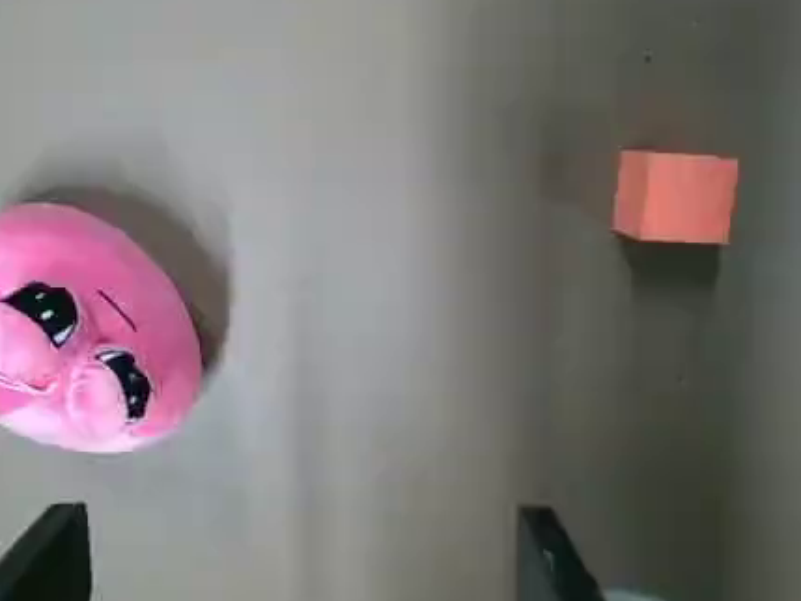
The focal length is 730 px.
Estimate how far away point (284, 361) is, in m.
0.593
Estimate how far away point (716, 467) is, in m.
0.617
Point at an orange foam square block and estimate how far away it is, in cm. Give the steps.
Position in the image: (671, 196)
Endpoints: (617, 194), (732, 202)
Size in the image = √((732 − 617)² + (202 − 194)²) = 115 px
Real size ≈ 7.9 cm
Distance = focal length × real size ÷ size in the image = 730 × 7.9 ÷ 115 = 50.1 cm
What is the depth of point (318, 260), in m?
0.575
